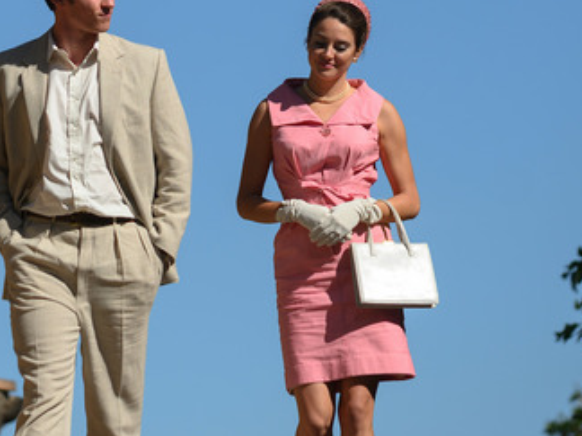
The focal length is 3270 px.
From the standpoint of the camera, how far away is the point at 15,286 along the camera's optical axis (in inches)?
505

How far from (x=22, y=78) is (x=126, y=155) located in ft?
1.93

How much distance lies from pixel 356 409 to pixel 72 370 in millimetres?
1448

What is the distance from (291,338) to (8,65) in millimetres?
1733

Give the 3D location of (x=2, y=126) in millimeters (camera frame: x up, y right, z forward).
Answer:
(374, -1176, 13306)

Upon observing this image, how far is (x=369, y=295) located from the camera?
13.6 m

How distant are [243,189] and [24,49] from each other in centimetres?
145

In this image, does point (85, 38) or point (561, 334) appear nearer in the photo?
point (85, 38)

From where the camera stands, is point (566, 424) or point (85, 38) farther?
point (566, 424)

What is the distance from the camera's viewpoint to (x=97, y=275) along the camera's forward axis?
42.0ft

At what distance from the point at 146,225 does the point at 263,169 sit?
5.06 ft

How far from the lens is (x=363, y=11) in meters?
14.4

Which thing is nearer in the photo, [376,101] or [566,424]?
[376,101]

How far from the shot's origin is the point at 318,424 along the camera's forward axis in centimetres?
1379

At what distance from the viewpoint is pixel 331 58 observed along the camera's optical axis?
14282mm

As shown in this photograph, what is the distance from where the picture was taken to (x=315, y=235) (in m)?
13.7

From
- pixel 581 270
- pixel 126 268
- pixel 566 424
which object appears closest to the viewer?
pixel 126 268

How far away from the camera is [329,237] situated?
44.8 ft

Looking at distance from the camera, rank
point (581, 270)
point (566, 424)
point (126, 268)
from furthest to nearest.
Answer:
point (566, 424)
point (581, 270)
point (126, 268)

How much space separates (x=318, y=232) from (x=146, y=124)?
96cm

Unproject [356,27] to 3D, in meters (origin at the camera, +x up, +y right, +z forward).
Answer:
(0.84, 0.29, 14.35)

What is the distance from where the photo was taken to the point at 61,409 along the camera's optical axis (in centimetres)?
1268

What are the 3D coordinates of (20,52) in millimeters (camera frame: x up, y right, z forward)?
(684, -1119, 13500)
